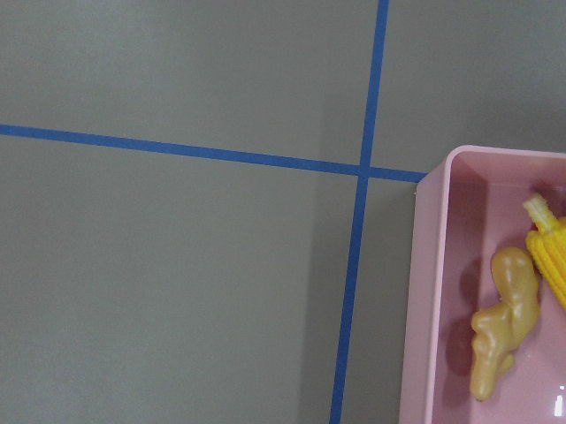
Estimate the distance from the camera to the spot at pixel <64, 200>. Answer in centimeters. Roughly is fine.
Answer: Approximately 39 cm.
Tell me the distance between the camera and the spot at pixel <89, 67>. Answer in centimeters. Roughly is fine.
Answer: It's roughly 40 cm from the lens.
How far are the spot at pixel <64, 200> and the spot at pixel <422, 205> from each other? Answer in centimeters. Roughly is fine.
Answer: Around 33 cm, point to point.
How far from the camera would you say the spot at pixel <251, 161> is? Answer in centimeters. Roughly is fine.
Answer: Around 39 cm.
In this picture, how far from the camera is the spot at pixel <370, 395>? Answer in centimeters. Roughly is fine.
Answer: About 38 cm.
